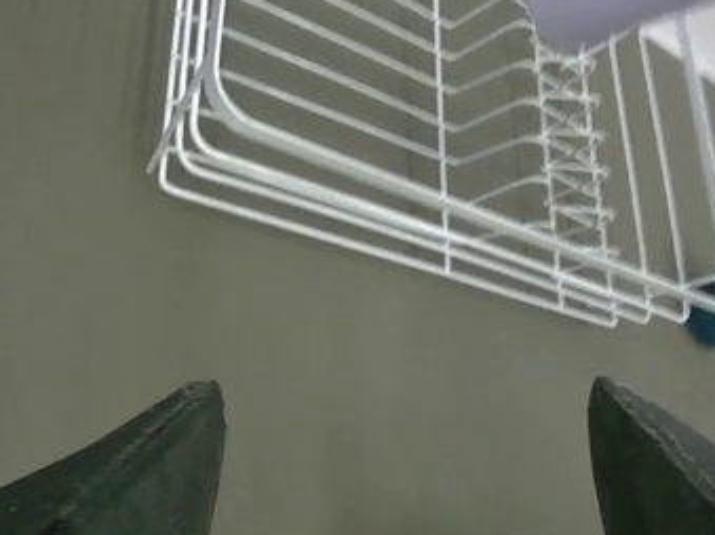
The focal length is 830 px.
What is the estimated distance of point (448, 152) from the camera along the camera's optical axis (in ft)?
1.937

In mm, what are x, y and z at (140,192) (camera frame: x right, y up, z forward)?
(-113, 39, 438)

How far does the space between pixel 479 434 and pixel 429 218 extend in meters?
0.148

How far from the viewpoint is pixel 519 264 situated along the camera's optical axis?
59.6cm

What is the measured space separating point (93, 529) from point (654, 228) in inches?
27.86

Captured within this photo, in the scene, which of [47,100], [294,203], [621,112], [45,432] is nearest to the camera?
[45,432]

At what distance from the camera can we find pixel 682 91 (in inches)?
33.76

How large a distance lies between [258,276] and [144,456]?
35.7 centimetres

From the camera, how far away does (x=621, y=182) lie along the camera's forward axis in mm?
723

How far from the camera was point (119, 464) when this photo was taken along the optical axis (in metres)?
0.102

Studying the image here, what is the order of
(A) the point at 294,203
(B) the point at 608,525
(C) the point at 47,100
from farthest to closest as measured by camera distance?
(A) the point at 294,203, (C) the point at 47,100, (B) the point at 608,525

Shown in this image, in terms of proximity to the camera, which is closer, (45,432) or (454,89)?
(45,432)

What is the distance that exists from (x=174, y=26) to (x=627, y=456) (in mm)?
429

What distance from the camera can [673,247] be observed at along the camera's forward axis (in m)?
0.739

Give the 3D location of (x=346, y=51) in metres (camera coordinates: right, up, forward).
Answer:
(-0.007, 0.146, 0.563)

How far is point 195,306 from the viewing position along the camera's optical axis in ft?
1.422

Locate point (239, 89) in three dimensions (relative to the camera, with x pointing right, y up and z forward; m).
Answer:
(-0.070, 0.106, 0.497)

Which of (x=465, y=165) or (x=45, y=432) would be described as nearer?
(x=45, y=432)

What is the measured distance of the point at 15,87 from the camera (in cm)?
41.8

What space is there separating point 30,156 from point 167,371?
124mm

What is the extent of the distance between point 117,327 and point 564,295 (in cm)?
34.6

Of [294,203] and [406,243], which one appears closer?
[294,203]

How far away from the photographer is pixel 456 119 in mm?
612
